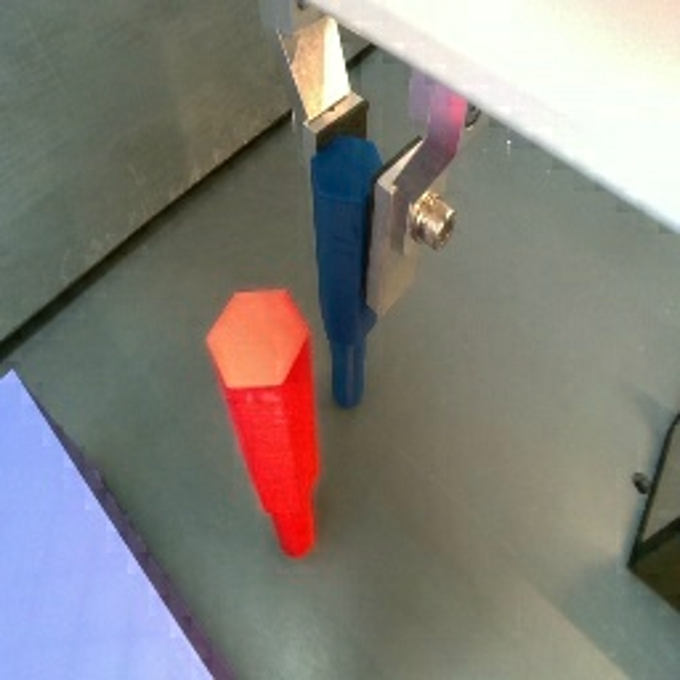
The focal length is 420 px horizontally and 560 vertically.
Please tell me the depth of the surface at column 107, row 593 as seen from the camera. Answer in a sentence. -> The range from the camera to the surface at column 107, row 593 is 11.1 cm.
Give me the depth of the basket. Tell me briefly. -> The camera can't see the basket from here.
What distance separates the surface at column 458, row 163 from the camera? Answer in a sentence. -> In this image, the depth of the surface at column 458, row 163 is roughly 28.5 cm.
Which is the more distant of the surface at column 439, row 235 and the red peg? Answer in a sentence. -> Between the red peg and the surface at column 439, row 235, the one that lies farther from the camera is the surface at column 439, row 235.
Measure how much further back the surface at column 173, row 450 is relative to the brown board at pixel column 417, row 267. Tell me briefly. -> I don't see a brown board.
